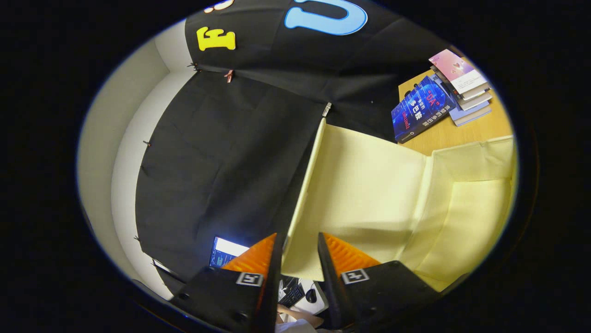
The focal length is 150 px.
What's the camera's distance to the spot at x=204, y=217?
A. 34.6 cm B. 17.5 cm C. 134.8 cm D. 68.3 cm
D. 68.3 cm
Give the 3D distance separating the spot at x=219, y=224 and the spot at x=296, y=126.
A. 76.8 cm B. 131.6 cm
A. 76.8 cm
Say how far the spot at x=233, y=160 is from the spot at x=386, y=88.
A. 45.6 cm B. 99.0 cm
B. 99.0 cm
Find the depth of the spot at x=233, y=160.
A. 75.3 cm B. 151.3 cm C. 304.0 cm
A. 75.3 cm
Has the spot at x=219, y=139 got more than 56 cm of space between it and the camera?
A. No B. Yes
B. Yes
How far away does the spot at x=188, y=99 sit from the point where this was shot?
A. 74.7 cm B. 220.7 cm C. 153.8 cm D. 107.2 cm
A. 74.7 cm
